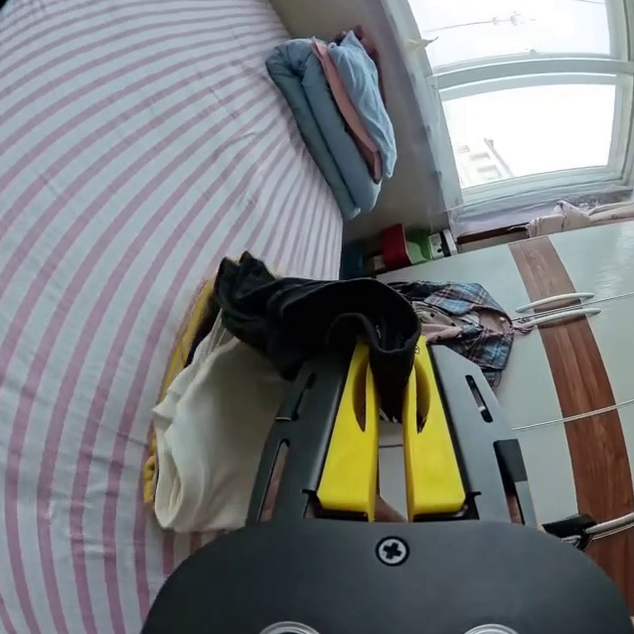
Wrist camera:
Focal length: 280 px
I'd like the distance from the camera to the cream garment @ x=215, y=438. 24.4cm.
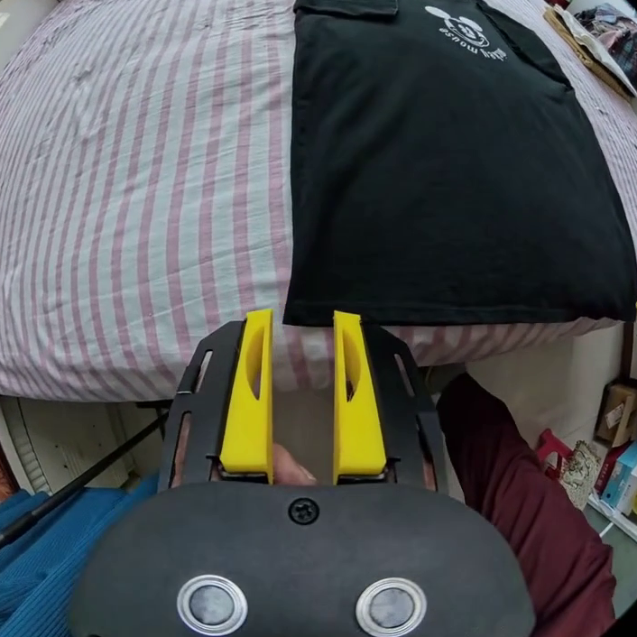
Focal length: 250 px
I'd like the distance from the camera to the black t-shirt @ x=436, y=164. 24.3cm.
